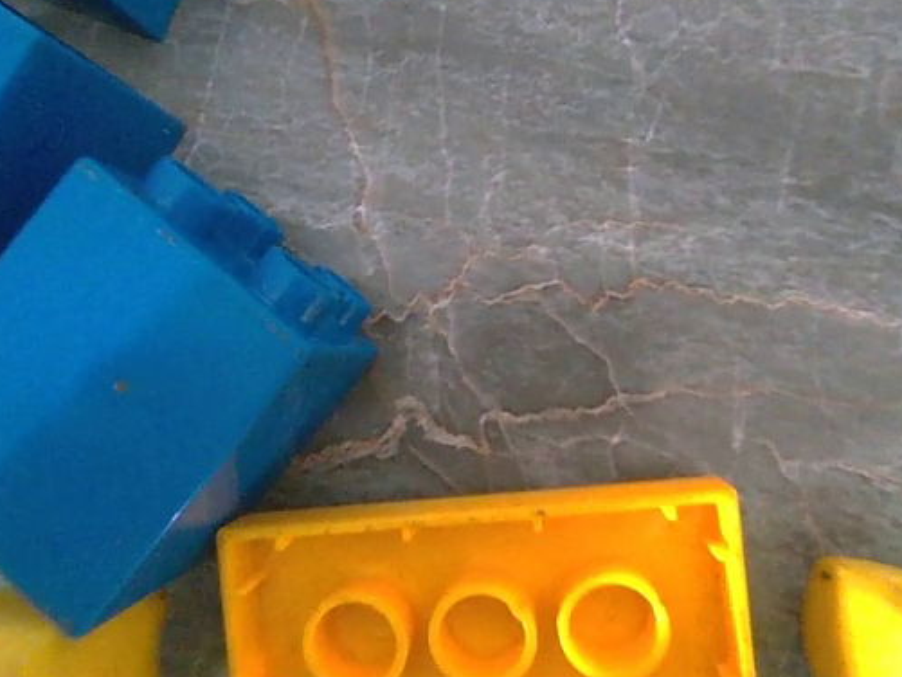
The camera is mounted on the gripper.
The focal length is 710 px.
the blue brick near <117, 425> in-plane end effector correction = 0.037 meters to the left, 0.033 meters up
end effector tip to the upturned yellow brick near <485, 641> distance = 0.007 meters
distance camera to the blue brick near <117, 425> = 0.070 meters
